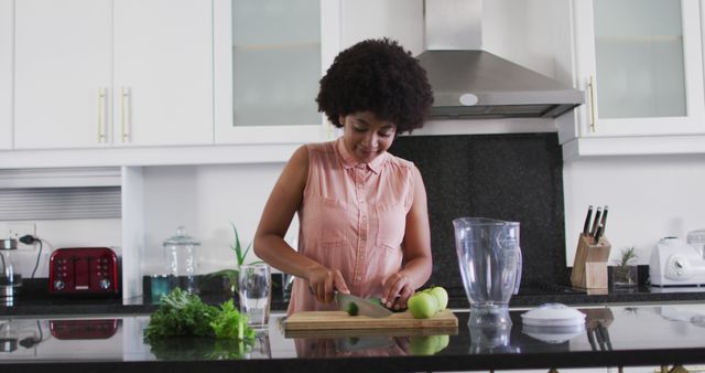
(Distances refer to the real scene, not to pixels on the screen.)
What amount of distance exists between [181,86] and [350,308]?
5.81ft

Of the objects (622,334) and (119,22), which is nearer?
(622,334)

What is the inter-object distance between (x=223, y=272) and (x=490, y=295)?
75.3 inches

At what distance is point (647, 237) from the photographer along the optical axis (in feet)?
10.9

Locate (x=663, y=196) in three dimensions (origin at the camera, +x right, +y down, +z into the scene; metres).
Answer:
(1.36, 0.05, 3.33)

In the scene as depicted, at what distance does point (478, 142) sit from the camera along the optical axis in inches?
130

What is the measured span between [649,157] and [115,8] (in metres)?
2.34

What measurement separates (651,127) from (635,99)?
13cm

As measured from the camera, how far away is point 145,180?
3.37m

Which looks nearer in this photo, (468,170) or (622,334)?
(622,334)

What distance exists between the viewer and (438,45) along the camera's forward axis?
316cm

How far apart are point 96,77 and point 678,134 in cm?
231

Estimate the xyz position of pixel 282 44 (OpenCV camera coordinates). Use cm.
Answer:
(-28, -58, 310)

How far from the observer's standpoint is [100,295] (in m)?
3.14

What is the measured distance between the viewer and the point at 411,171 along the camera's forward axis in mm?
1902

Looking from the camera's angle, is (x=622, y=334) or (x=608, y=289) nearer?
(x=622, y=334)

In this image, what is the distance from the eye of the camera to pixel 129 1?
303 cm

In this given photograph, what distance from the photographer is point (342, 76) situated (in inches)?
65.0

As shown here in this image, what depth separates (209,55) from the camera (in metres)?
3.03

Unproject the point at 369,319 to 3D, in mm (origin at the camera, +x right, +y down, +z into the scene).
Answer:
(33, 257, 1471)

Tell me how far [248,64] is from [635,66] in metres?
1.56
